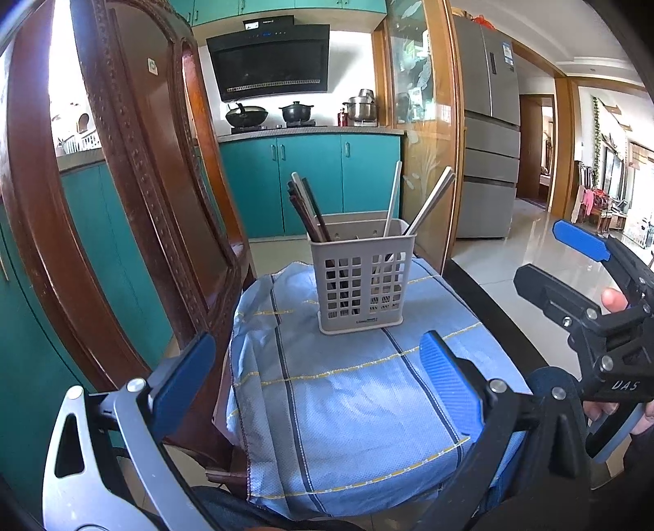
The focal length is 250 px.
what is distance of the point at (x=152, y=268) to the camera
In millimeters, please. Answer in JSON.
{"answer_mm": 193}
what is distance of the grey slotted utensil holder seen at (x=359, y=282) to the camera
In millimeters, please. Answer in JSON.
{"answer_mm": 333}
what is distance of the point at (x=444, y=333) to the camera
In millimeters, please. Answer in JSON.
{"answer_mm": 337}
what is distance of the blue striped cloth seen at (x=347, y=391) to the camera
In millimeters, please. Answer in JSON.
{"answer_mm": 271}
